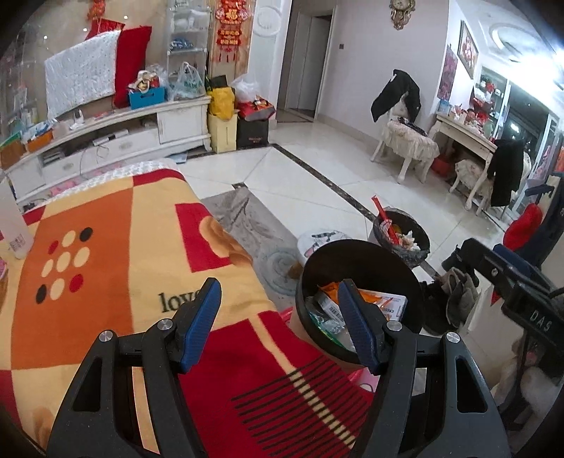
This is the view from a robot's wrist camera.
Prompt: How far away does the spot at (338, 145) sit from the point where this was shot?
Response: 225.8 centimetres.

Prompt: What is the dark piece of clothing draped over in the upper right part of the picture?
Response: a chair

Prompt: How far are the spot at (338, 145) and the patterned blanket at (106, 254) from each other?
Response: 242.9 centimetres.

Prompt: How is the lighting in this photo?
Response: The room is brightly lit, with the white floor and walls looking very light.

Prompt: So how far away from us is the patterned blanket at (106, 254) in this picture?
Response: 23.6 centimetres.

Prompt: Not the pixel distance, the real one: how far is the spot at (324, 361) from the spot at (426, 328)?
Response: 84.6 centimetres.

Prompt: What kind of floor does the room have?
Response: white tiles with dark strips

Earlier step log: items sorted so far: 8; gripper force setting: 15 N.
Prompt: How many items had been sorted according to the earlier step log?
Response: 8 items

